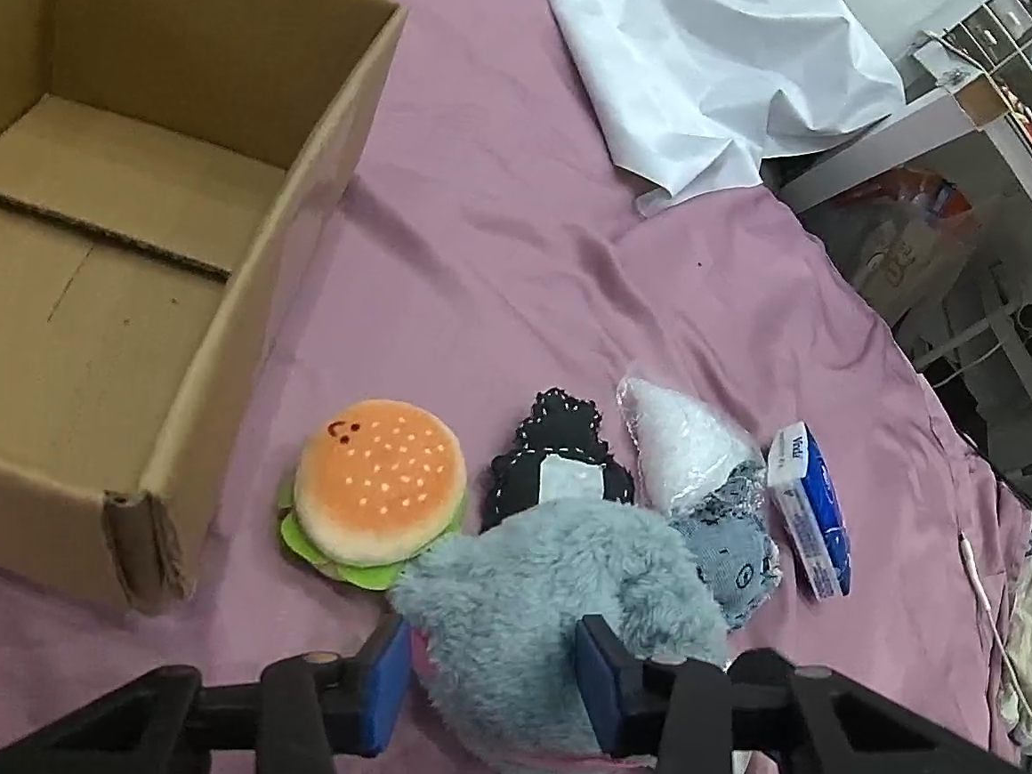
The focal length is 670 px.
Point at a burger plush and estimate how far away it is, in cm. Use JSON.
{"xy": [374, 493], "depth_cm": 18.6}
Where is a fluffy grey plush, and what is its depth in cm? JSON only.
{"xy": [557, 591], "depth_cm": 16.6}
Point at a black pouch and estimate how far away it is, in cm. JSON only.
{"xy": [557, 471], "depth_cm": 22.7}
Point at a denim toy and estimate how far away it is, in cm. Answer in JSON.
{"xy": [739, 555], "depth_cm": 24.6}
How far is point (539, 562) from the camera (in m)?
0.169
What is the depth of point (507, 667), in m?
0.156
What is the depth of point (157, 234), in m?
0.209
